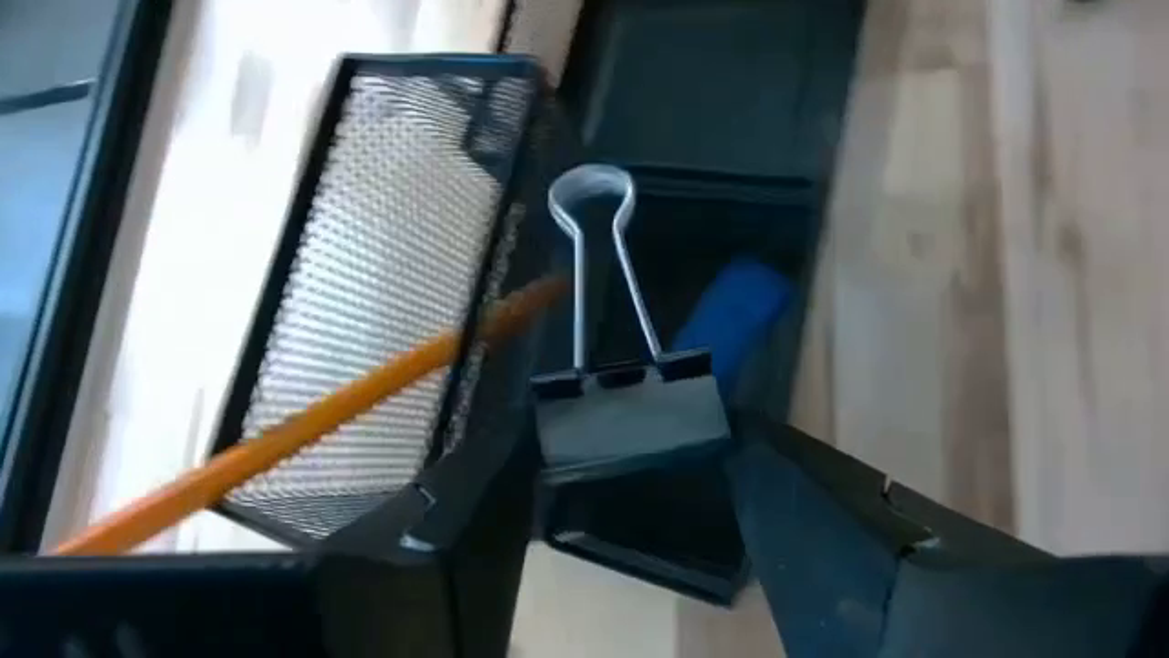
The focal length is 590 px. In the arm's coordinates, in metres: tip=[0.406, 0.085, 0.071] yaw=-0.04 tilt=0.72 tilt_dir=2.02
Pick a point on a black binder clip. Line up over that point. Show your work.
Black binder clip: pixel (625, 419)
Going straight down, the gripper lands at: (643, 437)
Offset right in the picture ≈ 0.000 m
Offset up in the picture ≈ 0.002 m
Picture right, in the arm's axes = (cos(yaw), sin(yaw)) = (cos(-0.04), sin(-0.04)) = (0.999, -0.040)
Picture up, in the arm's axes = (-sin(yaw), cos(yaw)) = (0.040, 0.999)
Move = offset right * picture right + offset up * picture up = 0.000 * (0.999, -0.040) + 0.002 * (0.040, 0.999) = (0.000, 0.002) m
New position = tip + move = (0.406, 0.085) + (0.000, 0.002) = (0.406, 0.087) m
Length of the move = sqrt(0.000^2 + 0.002^2) = 0.002 m
Lined up already (within 0.02 m)? 0.002 < 0.02, so yes
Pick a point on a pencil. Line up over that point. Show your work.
Pencil: pixel (313, 430)
Going straight down, the gripper lands at: (643, 437)
Offset right in the picture ≈ -0.063 m
Offset up in the picture ≈ 0.002 m
Picture right, in the arm's axes = (cos(yaw), sin(yaw)) = (cos(-0.04), sin(-0.04)) = (0.999, -0.040)
Picture up, in the arm's axes = (-sin(yaw), cos(yaw)) = (0.040, 0.999)
Move = offset right * picture right + offset up * picture up = -0.063 * (0.999, -0.040) + 0.002 * (0.040, 0.999) = (-0.063, 0.005) m
New position = tip + move = (0.406, 0.085) + (-0.063, 0.005) = (0.343, 0.090) m
Length of the move = sqrt((-0.063)^2 + 0.005^2) = 0.063 m
Lined up already (within 0.02 m)? 0.063 >= 0.02, so no
